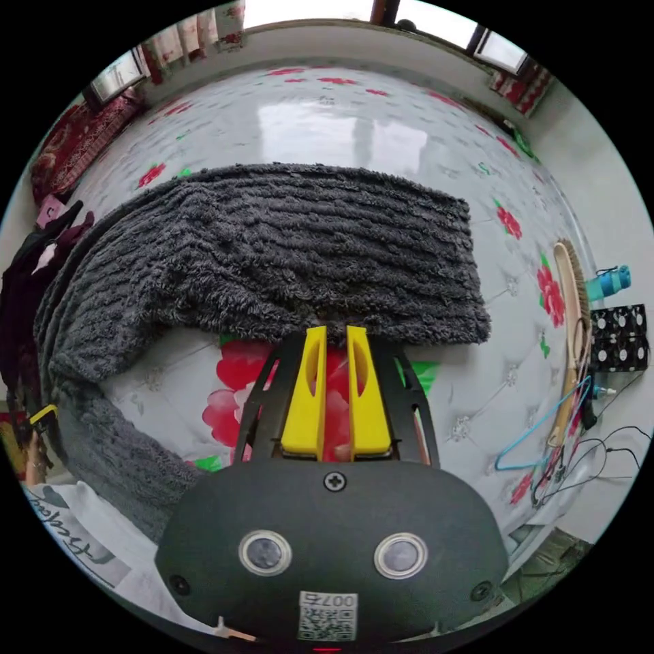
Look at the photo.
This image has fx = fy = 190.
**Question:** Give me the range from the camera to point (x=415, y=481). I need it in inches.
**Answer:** 1.7in

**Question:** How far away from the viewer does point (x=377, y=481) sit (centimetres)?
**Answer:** 4.3cm

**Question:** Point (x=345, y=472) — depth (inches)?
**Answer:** 1.8in

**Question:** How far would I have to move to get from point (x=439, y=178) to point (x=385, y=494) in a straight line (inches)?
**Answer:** 12.6in

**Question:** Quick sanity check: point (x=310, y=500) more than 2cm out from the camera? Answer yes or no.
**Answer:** yes

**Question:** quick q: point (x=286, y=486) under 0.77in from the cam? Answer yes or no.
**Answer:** no

